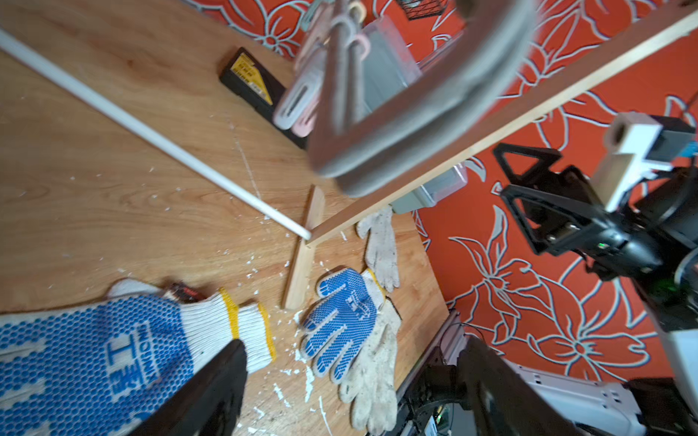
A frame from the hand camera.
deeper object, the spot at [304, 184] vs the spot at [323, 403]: the spot at [304, 184]
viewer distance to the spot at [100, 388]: 204 mm
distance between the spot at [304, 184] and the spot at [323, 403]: 332 mm
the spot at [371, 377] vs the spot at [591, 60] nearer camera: the spot at [591, 60]
